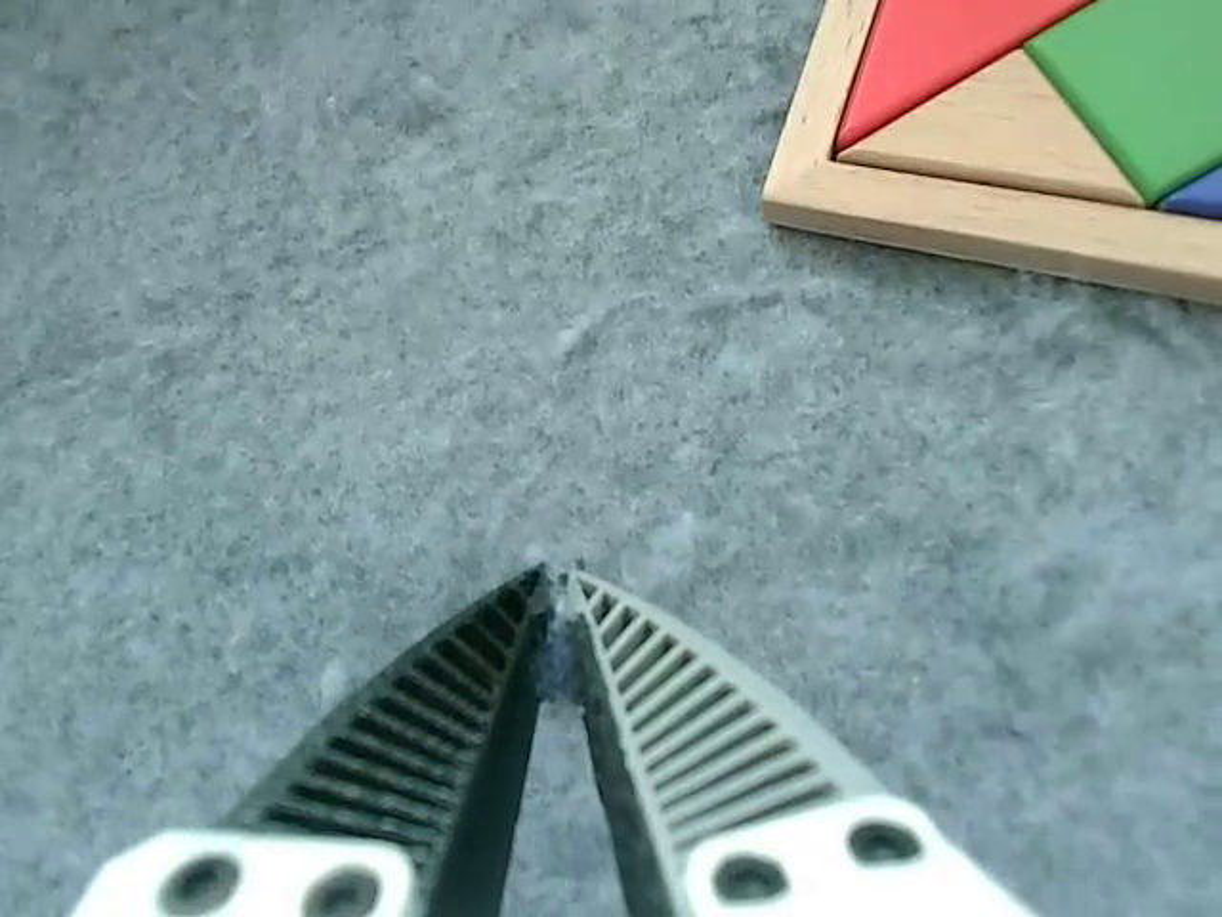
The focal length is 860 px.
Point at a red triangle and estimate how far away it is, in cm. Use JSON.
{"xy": [927, 46], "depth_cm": 15.3}
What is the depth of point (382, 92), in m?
0.196
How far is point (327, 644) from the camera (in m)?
0.168
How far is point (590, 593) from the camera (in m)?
0.127
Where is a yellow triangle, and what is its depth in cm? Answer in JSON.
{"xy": [1003, 128], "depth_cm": 14.5}
